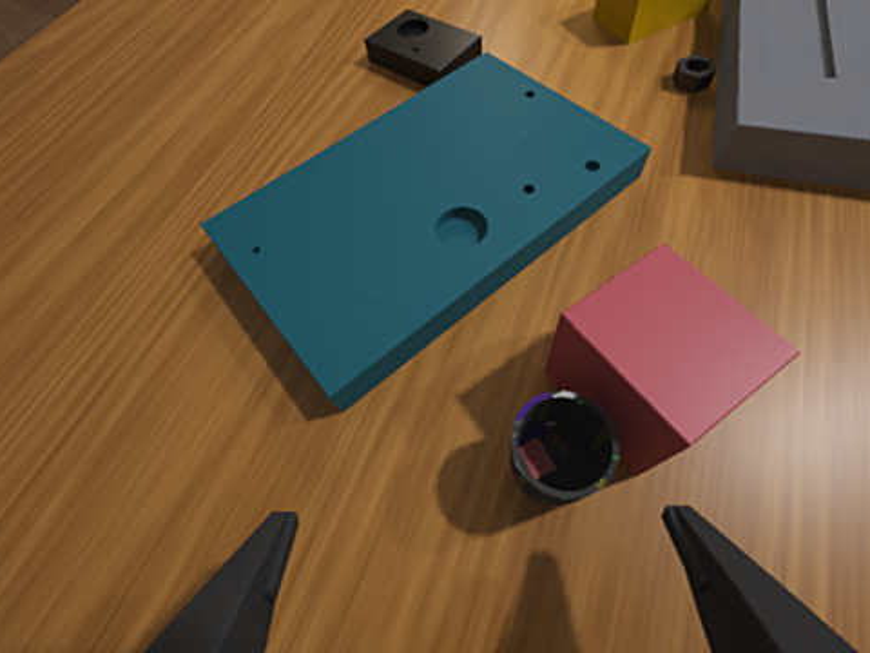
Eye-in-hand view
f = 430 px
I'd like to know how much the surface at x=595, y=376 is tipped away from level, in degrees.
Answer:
90
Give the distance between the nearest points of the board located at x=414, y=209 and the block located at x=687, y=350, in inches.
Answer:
1.7
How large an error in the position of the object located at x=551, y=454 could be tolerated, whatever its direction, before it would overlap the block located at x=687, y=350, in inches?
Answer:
0.2
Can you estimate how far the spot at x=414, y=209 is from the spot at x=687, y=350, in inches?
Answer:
5.2
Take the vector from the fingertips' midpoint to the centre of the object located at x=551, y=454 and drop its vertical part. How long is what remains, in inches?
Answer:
1.3
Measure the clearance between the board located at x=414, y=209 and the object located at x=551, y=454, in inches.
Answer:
2.1
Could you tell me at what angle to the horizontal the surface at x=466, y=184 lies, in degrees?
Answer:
0
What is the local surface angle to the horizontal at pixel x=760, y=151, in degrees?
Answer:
90
